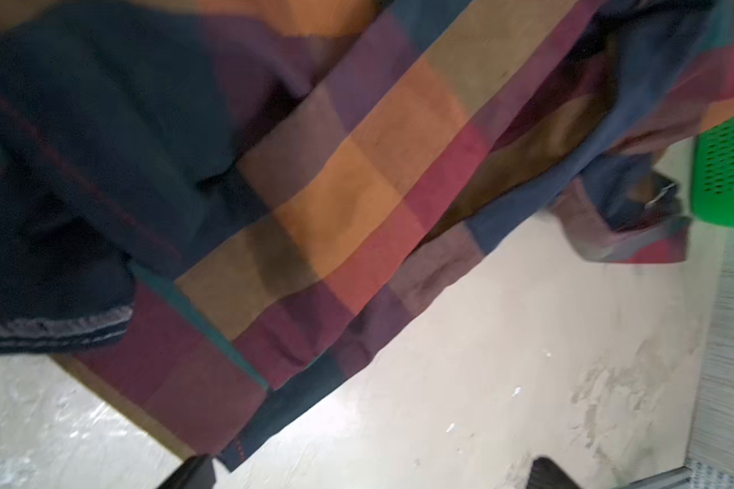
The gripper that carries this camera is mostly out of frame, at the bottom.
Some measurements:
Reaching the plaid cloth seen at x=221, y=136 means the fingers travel 5 centimeters to the left, 6 centimeters up and 9 centimeters forward.
